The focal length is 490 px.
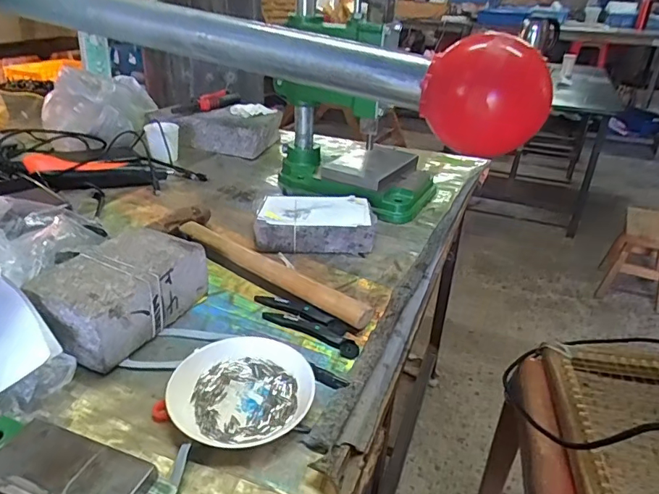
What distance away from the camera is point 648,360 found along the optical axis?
63.8cm

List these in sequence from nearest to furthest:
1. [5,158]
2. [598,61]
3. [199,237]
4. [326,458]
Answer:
[326,458]
[199,237]
[5,158]
[598,61]

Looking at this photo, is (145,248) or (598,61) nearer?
(145,248)

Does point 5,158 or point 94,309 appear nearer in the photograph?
point 94,309

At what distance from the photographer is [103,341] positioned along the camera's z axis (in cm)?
41.8

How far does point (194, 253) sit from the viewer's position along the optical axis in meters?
0.506

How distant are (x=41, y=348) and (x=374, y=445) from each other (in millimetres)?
285

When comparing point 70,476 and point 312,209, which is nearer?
point 70,476

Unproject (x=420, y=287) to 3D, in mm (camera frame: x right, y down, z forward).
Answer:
(105, 46, 568)

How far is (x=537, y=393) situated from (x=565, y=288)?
0.931 m

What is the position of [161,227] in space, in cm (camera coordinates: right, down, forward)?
(-21.2, -2.5, 62.0)

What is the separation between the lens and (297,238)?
24.46 inches

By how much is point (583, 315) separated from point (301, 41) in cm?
141.1

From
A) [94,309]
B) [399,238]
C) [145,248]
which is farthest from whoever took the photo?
[399,238]

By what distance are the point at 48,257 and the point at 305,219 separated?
0.935 feet

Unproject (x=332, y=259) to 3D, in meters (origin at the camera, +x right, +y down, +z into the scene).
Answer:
(0.004, 0.016, 0.623)

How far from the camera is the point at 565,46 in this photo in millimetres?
1974

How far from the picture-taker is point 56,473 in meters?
0.298

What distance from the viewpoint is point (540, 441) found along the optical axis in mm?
553

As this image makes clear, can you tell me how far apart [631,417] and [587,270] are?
1.039 metres

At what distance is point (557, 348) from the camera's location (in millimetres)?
667

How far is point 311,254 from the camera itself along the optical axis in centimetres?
62.7

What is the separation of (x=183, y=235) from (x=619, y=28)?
2.007m
